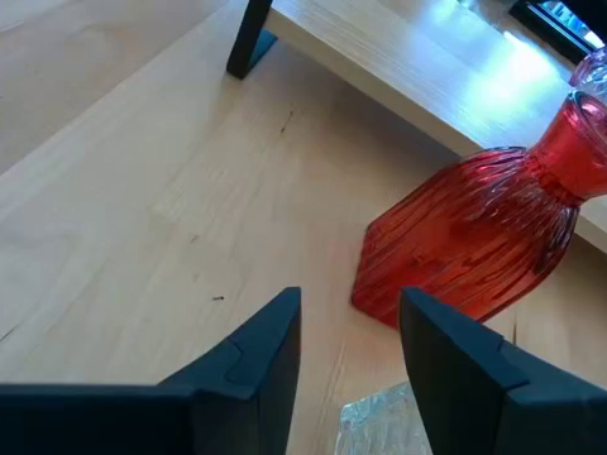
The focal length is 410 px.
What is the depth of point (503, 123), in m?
0.252
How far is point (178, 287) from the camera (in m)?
0.151
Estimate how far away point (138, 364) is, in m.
0.131
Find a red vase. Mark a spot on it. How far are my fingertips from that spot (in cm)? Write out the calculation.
Where the fingertips would meet: at (349, 303), depth ≈ 11.0 cm
Red vase: at (468, 242), depth ≈ 15.2 cm
Ahead = object depth − fingertip depth = 15.2 − 11.0 = 4.2 cm
Right of the fingertips ≈ 4.9 cm
Down from the fingertips ≈ -1.5 cm
Straight-line distance = √(ahead² + right² + down²) = √(4.2² + 4.9² + (-1.5)²) = 6.6 cm
